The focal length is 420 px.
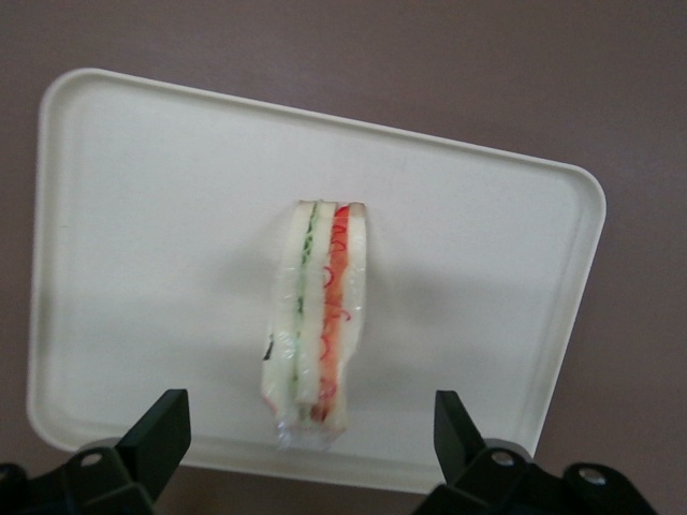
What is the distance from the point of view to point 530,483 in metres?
0.10

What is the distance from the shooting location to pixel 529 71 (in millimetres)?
277

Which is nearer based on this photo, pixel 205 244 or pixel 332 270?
pixel 332 270

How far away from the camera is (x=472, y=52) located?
27.2 cm

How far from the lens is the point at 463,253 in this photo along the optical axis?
29.7cm

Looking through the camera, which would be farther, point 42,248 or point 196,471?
point 196,471

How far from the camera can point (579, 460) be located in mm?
338

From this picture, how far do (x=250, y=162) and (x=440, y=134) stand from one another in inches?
5.09

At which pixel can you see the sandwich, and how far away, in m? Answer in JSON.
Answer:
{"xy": [317, 321], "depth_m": 0.229}

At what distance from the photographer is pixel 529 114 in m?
0.28

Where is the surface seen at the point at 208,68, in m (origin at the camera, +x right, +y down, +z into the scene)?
(-0.088, -0.125, 0.266)

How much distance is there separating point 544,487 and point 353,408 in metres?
0.23

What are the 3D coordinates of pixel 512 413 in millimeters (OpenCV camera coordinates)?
(130, 118, 324)

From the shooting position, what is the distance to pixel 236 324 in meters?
0.30

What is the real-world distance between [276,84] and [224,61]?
35 millimetres

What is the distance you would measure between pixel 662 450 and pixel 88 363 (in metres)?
0.46

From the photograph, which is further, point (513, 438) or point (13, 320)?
point (513, 438)

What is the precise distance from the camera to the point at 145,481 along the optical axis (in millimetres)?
116
